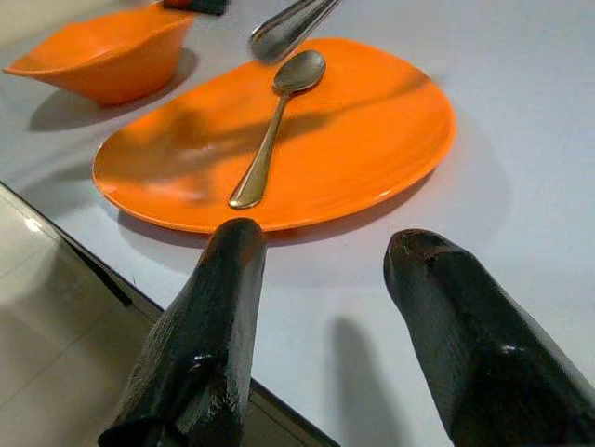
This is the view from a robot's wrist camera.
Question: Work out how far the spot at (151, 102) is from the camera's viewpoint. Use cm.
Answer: 37.4cm

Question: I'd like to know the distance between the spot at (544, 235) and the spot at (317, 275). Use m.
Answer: 0.105m

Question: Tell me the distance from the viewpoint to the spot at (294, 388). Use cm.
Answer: 14.0cm

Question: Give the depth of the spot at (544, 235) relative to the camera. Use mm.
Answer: 170mm

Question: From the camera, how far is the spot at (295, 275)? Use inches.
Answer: 7.1in

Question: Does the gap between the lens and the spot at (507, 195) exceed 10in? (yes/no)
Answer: no

